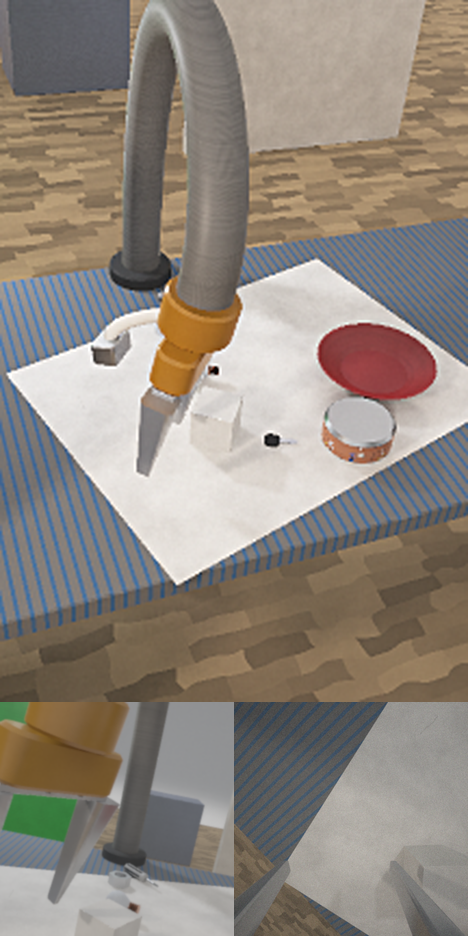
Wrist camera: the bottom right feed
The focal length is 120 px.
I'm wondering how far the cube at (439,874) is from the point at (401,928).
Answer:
Around 0.142 metres, point to point.
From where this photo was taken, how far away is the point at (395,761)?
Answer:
Approximately 0.141 metres.
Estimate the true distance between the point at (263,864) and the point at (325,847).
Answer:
Roughly 1.095 metres in a straight line.
